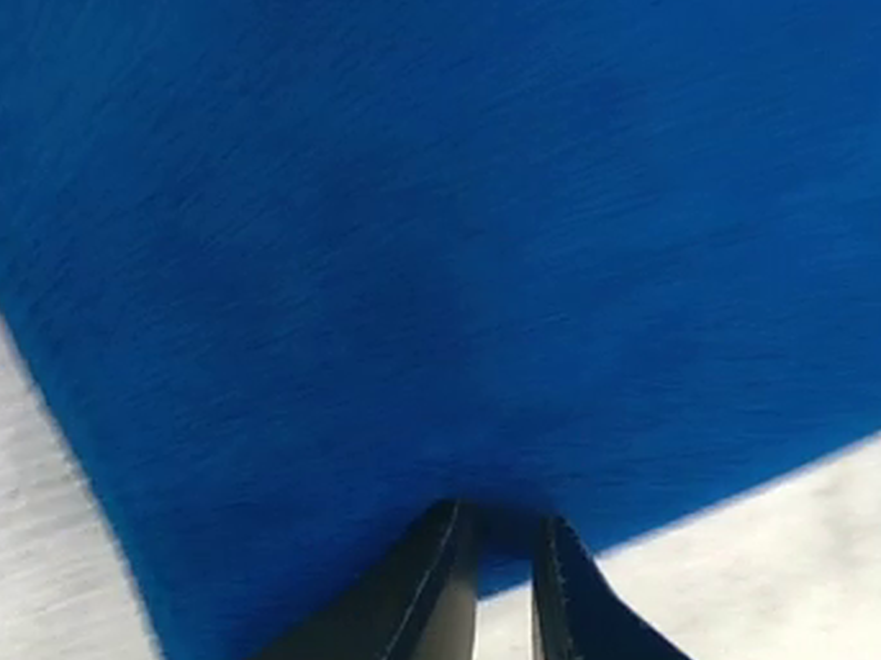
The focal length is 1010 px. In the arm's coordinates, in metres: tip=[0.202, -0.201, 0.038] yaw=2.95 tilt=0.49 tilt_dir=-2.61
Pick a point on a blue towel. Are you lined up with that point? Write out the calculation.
Blue towel: pixel (586, 155)
Where the gripper would land: (468, 476)
Offset right in the image ≈ 0.020 m
Offset up in the image ≈ 0.049 m
Image right, in the arm's axes = (cos(yaw), sin(yaw)) = (cos(2.95), sin(2.95)) = (-0.982, 0.190)
Image up, in the arm's axes = (-sin(yaw), cos(yaw)) = (-0.190, -0.982)
Move = offset right · image right + offset up · image up = 0.020 · (-0.982, 0.190) + 0.049 · (-0.190, -0.982) = (-0.029, -0.044) m
Target = tip + move = (0.202, -0.201) + (-0.029, -0.044) = (0.173, -0.245) m
Length of the move = √((-0.029)² + (-0.044)²) = 0.053 m
Lined up (within 0.02 m)? 0.053 ≥ 0.02, so no
